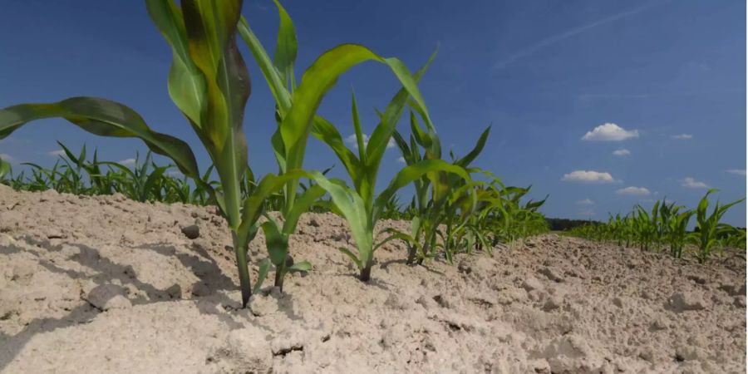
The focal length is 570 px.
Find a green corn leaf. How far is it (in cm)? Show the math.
Location: (391, 120)
Edges: (366, 164), (434, 51)
Apparent size = sqrt((434 - 366)**2 + (164 - 51)**2) = 132 px
Actual size ~ 12.9 cm
Depth = focal length * actual size / apparent size = 570 * 12.9 / 132 = 55.7 cm
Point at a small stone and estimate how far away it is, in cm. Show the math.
Location: (108, 297)
Edges: (86, 296), (131, 302)
Apparent size = sqrt((131 - 86)**2 + (302 - 296)**2) = 45 px
Actual size ~ 3.4 cm
Depth = focal length * actual size / apparent size = 570 * 3.4 / 45 = 43.1 cm
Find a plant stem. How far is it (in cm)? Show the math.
Location: (243, 268)
Edges: (235, 233), (246, 307)
Apparent size = sqrt((246 - 235)**2 + (307 - 233)**2) = 75 px
Actual size ~ 5.9 cm
Depth = focal length * actual size / apparent size = 570 * 5.9 / 75 = 44.8 cm
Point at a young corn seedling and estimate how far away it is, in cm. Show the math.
Location: (367, 175)
Edges: (359, 277), (432, 56)
Apparent size = sqrt((432 - 359)**2 + (277 - 56)**2) = 233 px
Actual size ~ 22.6 cm
Depth = focal length * actual size / apparent size = 570 * 22.6 / 233 = 55.3 cm
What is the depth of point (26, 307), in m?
0.40
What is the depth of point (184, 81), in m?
0.44
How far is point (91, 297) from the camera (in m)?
0.42
